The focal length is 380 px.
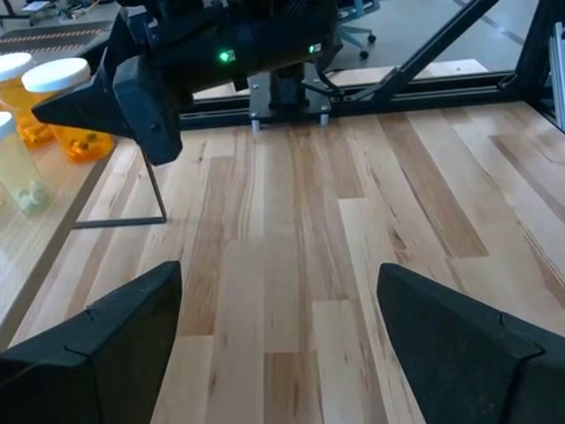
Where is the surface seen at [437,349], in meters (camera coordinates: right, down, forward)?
(0.032, 0.029, 0.082)

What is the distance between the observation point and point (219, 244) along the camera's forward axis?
410 millimetres

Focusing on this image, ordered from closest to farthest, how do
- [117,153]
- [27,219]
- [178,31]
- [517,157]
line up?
[178,31], [27,219], [517,157], [117,153]

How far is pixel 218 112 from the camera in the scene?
0.615 m

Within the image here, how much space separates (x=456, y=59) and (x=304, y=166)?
42.7 cm

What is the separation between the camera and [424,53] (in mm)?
547

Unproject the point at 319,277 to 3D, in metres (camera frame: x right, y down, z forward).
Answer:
(0.035, 0.063, 0.370)

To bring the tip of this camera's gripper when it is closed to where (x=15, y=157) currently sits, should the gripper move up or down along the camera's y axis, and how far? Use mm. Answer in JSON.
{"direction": "up", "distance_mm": 54}

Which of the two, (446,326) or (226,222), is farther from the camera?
(226,222)

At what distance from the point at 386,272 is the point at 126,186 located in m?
0.466

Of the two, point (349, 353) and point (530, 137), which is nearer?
point (349, 353)

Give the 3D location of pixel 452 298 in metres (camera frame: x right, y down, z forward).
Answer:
(0.036, 0.019, 0.084)

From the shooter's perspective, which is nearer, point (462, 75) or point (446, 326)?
point (446, 326)

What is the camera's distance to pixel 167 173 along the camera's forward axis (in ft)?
1.704

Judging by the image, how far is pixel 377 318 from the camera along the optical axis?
334mm

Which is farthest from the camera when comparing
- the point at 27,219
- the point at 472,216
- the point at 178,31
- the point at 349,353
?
the point at 472,216

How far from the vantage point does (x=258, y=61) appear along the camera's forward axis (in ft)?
0.734

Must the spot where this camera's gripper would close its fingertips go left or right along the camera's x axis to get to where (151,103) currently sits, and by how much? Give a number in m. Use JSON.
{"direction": "left", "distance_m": 0.067}

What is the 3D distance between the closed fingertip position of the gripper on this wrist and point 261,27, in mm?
161

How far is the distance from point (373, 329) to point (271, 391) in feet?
0.329

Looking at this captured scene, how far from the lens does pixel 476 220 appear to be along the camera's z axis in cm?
41.4

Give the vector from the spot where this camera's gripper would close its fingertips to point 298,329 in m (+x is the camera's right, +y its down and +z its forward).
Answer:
(0.012, 0.081, 0.219)

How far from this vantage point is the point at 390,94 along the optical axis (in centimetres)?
58.8

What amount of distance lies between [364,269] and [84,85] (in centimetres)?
28.3

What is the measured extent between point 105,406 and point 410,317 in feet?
0.221

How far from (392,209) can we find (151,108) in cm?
31.6

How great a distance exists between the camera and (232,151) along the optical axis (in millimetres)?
550
